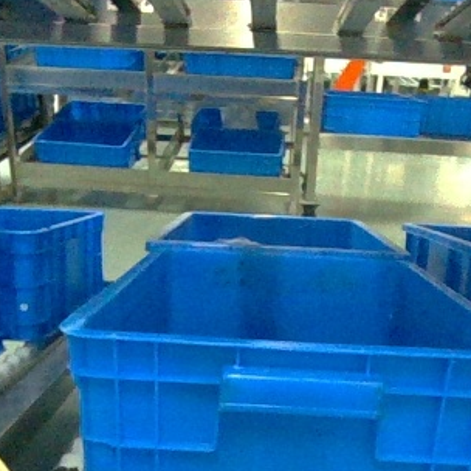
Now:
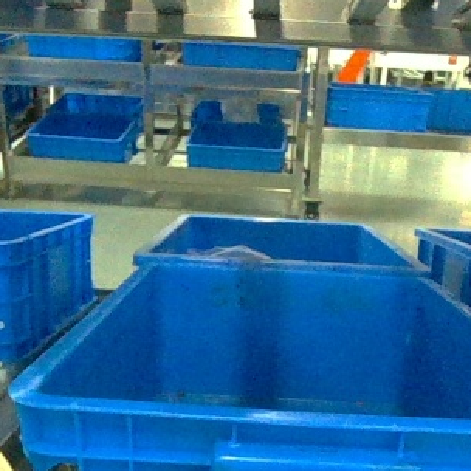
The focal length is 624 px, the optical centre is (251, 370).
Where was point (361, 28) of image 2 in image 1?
[350, 40]
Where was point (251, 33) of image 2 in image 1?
[250, 44]
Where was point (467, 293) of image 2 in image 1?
[447, 279]
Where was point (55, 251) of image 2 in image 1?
[71, 243]
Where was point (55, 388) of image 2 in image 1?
[95, 327]
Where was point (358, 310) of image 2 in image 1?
[346, 289]
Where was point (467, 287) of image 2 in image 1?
[447, 273]
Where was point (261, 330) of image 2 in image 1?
[259, 308]
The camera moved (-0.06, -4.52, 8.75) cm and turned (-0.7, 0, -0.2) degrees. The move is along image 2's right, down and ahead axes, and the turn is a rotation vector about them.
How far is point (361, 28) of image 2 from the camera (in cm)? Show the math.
In image 1: (350, 40)
Lens distortion: small
With the camera's turn undone = (350, 40) rotated by (0.7, 0, 0.2) degrees = (352, 31)
Parallax in x = 352 − 361 = -9 px, too small to triangulate
Depth ≈ 93.7 cm
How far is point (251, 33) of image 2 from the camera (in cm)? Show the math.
In image 1: (250, 44)
Lens distortion: small
With the camera's turn undone = (250, 44) rotated by (0.7, 0, 0.2) degrees = (251, 34)
Parallax in y = 34 − 33 = 1 px, too small to triangulate
Depth ≈ 93.3 cm
